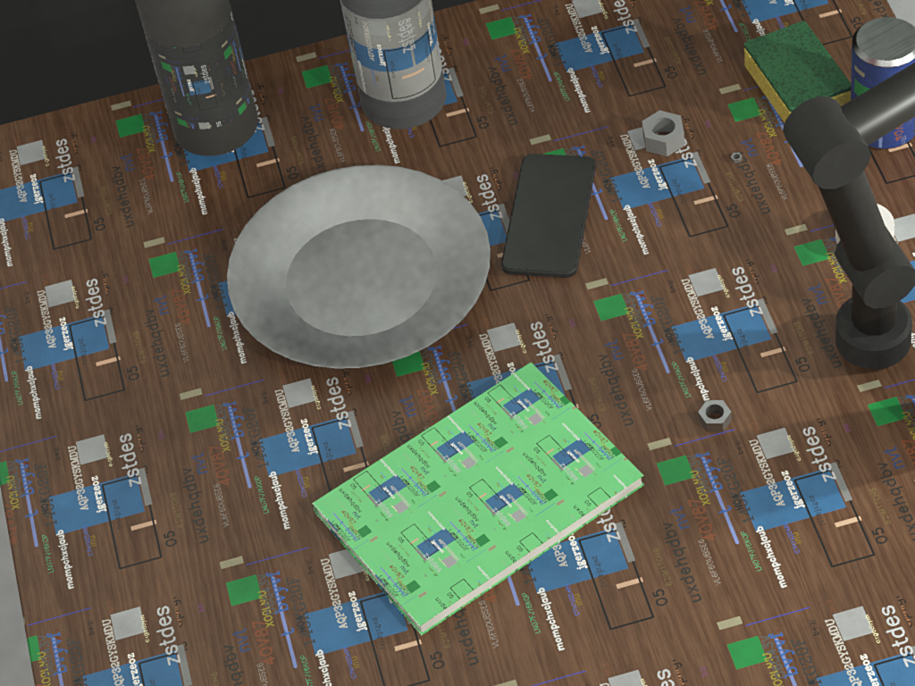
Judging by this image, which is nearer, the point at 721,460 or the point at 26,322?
the point at 721,460

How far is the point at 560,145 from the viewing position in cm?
247.4

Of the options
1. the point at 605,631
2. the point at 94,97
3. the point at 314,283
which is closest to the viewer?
the point at 605,631

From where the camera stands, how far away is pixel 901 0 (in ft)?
11.754

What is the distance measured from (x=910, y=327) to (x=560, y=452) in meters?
0.338

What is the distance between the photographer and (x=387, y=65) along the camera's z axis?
244.1cm

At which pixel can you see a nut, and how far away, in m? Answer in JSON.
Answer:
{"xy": [661, 125], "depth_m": 2.463}

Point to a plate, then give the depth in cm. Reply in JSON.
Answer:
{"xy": [358, 266], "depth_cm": 239.8}

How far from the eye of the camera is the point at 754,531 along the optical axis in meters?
2.165

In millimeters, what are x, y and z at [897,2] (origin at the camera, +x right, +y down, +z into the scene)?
(635, -492, 3581)

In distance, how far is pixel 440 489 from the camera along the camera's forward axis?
2.210 meters

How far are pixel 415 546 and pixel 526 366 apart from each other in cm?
21.6

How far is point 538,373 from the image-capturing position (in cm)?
227.9

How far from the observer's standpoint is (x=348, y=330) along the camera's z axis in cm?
235.0

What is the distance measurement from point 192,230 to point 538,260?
0.351m

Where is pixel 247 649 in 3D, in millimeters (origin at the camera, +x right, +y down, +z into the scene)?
(-182, 265, 2146)

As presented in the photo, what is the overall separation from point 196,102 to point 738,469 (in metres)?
0.666

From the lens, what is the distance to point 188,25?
2376 mm

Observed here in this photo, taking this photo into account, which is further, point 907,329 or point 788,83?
point 788,83
